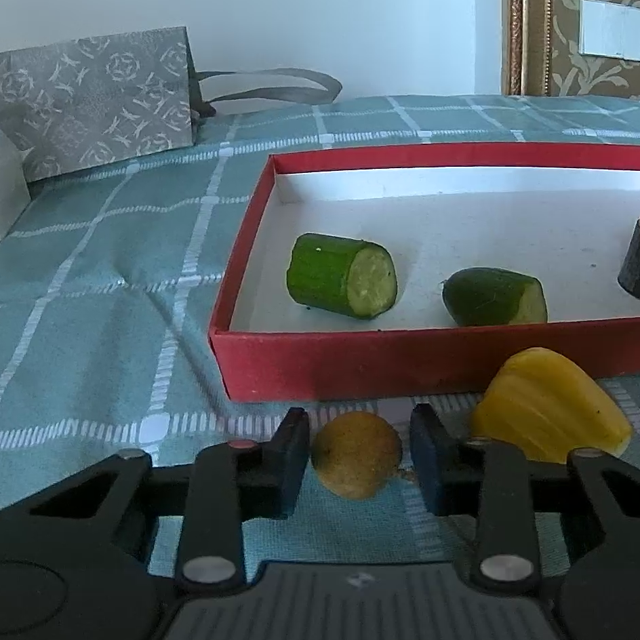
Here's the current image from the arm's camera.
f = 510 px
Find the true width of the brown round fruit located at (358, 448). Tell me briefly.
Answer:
The brown round fruit located at (358, 448) measures 2.4 centimeters across.
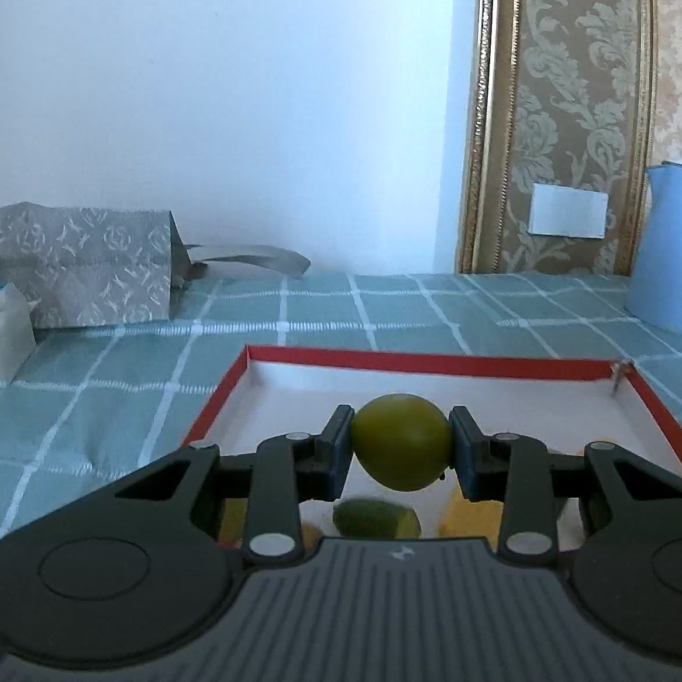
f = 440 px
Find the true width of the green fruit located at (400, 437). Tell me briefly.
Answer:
The green fruit located at (400, 437) measures 3.0 centimeters across.
